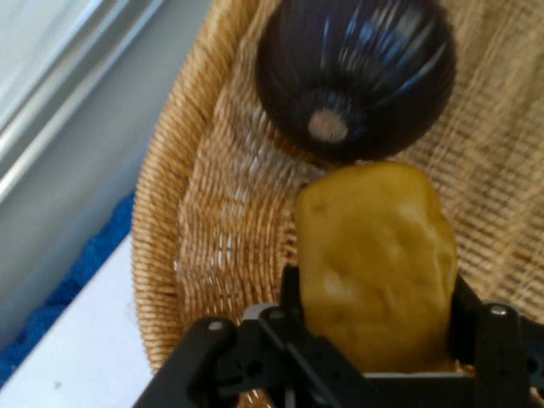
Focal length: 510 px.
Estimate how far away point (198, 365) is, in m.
0.116
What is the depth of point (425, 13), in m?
0.189
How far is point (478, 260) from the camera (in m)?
0.241
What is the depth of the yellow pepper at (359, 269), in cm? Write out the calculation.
Real span ≈ 4.5 cm
Edges: (300, 274), (455, 263)
Span in pixels = √((455 - 300)² + (274 - 263)²) = 155 px
Depth = focal length × real span / span in pixels = 510 × 4.5 / 155 = 14.8 cm
